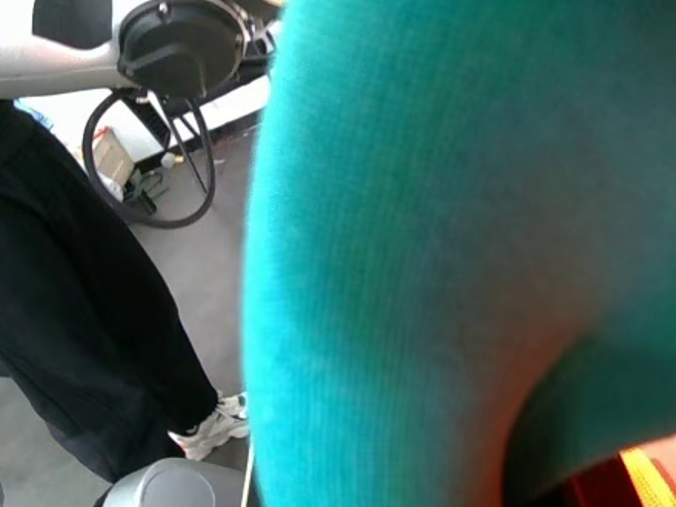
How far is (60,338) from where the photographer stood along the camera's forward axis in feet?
2.895

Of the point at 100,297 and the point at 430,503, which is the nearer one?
the point at 430,503

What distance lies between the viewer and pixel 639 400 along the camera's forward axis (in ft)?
0.211

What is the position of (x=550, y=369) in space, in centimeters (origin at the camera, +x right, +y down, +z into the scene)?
(2.2, 1.2, 6.1)

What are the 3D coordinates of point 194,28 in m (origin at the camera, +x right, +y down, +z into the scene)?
(-0.069, -0.108, 0.285)

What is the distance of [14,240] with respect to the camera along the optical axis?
824mm

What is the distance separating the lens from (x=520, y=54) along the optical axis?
1.86 inches

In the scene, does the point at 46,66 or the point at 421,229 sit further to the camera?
the point at 46,66

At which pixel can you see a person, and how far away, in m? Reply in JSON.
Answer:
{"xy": [20, 286], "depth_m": 0.840}

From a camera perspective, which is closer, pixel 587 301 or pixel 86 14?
pixel 587 301

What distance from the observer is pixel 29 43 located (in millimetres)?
300

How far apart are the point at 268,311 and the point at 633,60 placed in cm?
3.7

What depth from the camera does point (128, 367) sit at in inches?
37.52

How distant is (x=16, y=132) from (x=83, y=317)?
0.905 ft

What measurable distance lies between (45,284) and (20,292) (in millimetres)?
32

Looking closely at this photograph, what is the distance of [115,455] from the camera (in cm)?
95.5

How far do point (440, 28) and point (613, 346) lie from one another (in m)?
0.038

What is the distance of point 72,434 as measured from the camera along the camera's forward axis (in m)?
0.932
